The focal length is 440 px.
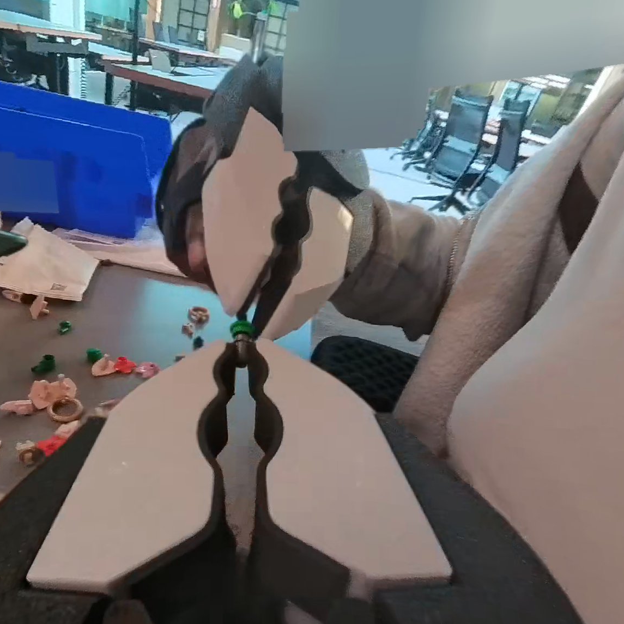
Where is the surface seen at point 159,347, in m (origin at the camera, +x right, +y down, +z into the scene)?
(-0.116, 0.028, 0.312)

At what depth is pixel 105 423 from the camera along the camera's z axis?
85 millimetres

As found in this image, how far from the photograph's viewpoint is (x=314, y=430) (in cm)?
8.9

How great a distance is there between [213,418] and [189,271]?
0.303ft

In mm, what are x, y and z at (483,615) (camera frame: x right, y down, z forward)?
(22, 41, 58)

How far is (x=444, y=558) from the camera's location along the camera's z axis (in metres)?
0.066

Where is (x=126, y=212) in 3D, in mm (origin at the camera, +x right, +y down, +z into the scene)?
(-195, -101, 447)

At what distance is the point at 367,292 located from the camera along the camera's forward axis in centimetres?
33.6

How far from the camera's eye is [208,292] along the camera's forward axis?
416mm

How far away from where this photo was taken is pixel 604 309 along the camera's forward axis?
209 millimetres

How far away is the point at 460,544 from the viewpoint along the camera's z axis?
68 mm

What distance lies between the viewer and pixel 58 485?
69mm

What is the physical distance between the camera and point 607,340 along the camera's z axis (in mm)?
197
